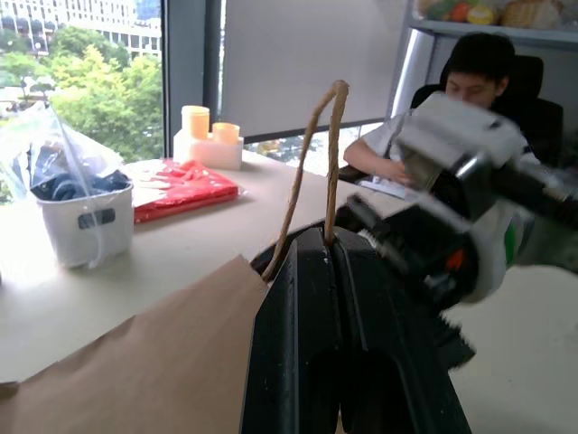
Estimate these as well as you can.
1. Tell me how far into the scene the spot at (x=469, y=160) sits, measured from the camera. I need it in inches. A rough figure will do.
Roughly 6in.
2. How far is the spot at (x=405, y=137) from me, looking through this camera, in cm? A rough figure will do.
Close to 17cm.
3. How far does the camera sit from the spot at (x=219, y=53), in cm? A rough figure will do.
It's roughly 99cm from the lens.
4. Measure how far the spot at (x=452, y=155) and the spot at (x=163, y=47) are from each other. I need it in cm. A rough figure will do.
roughly 107cm
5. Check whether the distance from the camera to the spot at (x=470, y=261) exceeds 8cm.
Yes.
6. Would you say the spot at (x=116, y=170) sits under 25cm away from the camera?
No.
